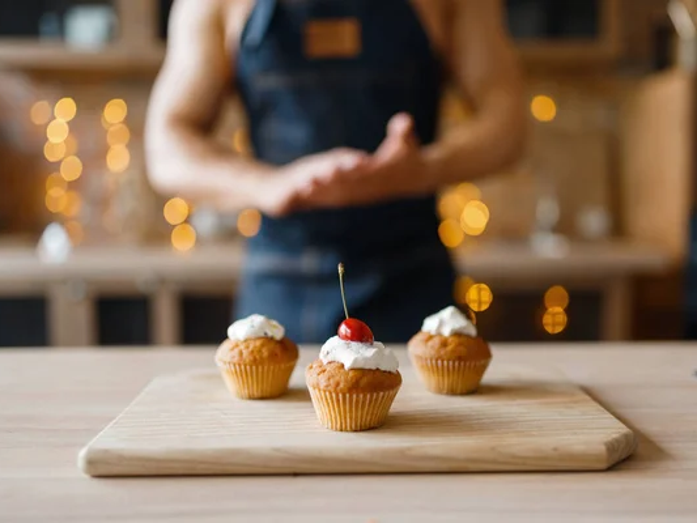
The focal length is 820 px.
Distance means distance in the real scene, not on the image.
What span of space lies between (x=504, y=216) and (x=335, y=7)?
1669mm

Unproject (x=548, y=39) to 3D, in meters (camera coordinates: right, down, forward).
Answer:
(0.64, -0.71, 2.59)

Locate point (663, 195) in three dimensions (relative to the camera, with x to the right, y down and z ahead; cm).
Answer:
(100, -21, 258)

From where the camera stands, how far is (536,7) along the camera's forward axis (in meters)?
2.59

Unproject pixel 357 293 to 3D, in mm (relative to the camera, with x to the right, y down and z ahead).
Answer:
(16, 55, 1392)

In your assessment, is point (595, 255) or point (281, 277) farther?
point (595, 255)

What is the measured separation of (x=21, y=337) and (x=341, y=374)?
189 centimetres

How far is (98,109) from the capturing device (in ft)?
9.60

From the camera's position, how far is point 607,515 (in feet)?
2.02

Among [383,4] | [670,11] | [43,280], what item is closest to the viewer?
[383,4]

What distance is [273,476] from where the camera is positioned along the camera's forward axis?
0.71 meters

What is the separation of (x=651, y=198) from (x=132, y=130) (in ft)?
5.91

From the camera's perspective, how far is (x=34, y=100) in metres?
2.92

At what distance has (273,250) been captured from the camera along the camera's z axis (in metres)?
1.44

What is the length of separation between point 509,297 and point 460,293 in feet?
0.48

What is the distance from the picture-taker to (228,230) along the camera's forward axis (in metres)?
2.81

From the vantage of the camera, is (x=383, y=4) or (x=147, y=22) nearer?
(x=383, y=4)

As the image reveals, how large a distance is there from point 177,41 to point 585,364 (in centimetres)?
85

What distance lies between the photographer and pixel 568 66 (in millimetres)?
2801

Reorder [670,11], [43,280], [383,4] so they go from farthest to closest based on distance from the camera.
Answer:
1. [670,11]
2. [43,280]
3. [383,4]

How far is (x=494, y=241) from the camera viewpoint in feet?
9.36

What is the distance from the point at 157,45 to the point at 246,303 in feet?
4.54

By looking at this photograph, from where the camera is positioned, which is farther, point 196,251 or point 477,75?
point 196,251
